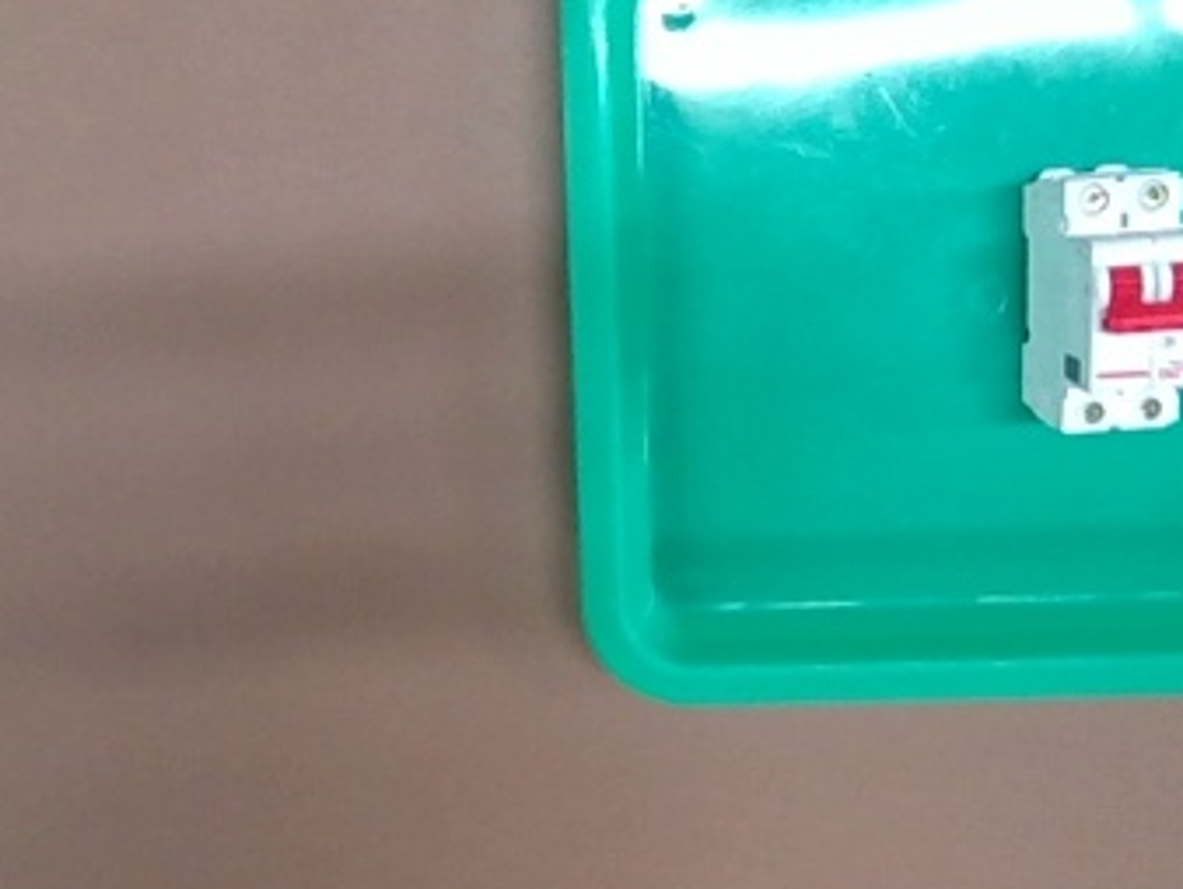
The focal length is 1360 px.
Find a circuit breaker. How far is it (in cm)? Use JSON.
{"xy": [1128, 274], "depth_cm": 38.1}
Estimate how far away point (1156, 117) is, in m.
0.43
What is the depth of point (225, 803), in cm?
50.3
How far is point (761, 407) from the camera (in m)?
0.46
